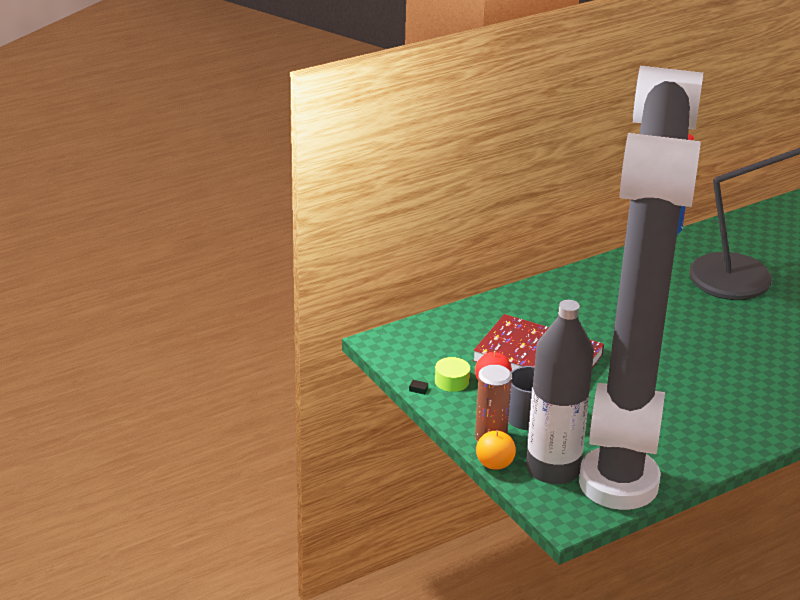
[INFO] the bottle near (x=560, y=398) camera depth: 2.4 meters.
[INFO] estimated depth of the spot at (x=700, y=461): 2.6 meters.
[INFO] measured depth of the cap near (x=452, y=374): 2.7 meters.
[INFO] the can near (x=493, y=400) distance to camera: 2.5 meters.
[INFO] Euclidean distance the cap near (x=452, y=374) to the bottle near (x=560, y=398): 0.3 meters.
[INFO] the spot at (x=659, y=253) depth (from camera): 2.3 meters.
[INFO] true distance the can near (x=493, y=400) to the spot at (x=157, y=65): 3.3 meters.
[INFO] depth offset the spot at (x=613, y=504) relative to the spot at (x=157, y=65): -3.1 meters.
